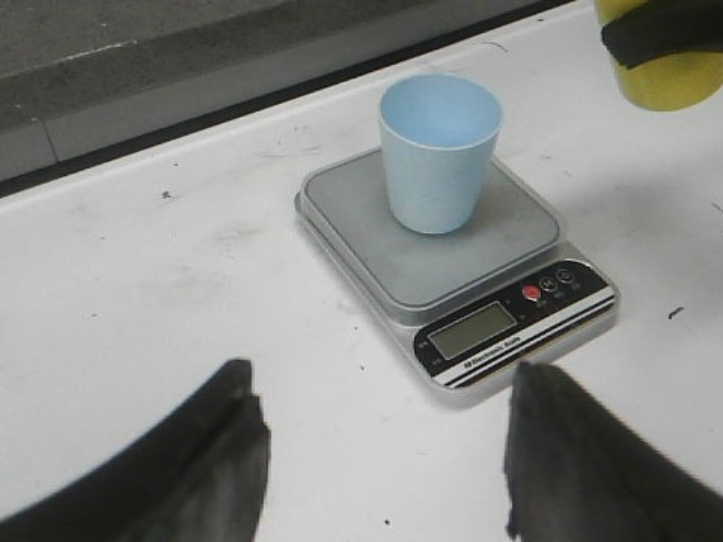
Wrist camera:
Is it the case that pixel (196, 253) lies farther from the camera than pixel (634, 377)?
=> yep
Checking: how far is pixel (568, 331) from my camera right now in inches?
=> 17.7 in
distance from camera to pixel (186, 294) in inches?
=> 19.6 in
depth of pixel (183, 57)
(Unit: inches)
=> 22.2 in
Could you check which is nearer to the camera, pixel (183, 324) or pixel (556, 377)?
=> pixel (556, 377)
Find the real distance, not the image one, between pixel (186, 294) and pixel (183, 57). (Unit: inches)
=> 7.5 in
